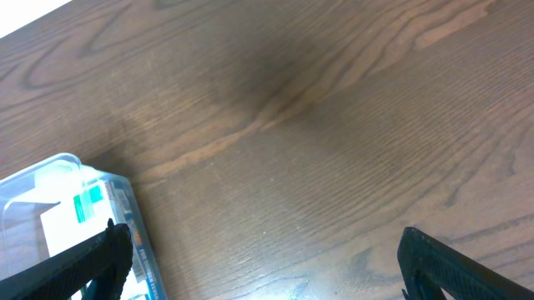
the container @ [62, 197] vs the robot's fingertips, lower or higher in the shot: Higher
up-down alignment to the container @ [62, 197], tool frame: 11.2 cm down
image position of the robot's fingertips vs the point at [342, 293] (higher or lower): Higher
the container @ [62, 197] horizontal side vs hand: Left
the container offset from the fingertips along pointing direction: 19.0 cm
